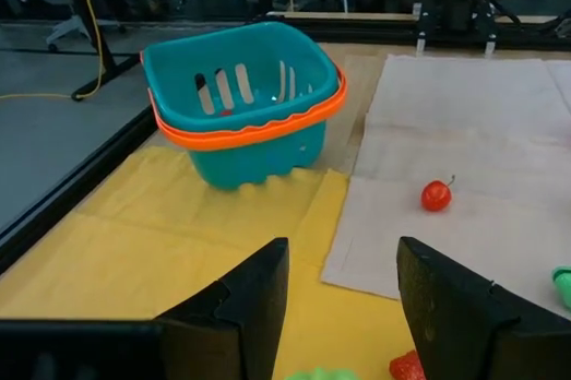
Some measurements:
Horizontally speaking, is the red toy strawberry at x=405, y=365 right of the tool tip?
yes

For the gripper to line up with the red toy strawberry at x=405, y=365, what vertical move in the tool frame is needed?
Roughly 4.0 inches down.

remaining end effector advance to the red toy strawberry at x=405, y=365?
Around 2.2 inches forward.

